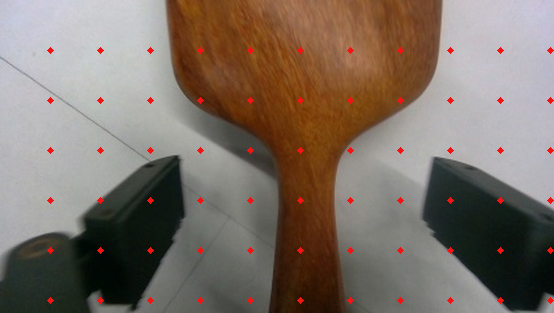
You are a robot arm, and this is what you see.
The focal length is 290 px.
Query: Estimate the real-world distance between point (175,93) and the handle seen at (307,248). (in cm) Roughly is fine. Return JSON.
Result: {"value_cm": 8}
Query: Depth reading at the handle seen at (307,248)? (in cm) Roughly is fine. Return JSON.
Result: {"value_cm": 7}
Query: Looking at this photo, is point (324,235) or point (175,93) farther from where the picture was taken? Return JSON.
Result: {"value": "point (175,93)"}
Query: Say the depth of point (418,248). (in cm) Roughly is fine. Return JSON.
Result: {"value_cm": 11}
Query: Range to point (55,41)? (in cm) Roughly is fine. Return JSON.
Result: {"value_cm": 12}
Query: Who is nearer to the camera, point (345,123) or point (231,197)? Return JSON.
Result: {"value": "point (345,123)"}
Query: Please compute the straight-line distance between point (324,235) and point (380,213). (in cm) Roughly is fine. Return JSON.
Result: {"value_cm": 5}
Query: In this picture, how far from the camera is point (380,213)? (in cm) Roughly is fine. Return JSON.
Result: {"value_cm": 11}
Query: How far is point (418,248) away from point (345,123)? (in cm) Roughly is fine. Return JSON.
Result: {"value_cm": 7}
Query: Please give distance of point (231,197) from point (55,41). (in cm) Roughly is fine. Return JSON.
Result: {"value_cm": 10}
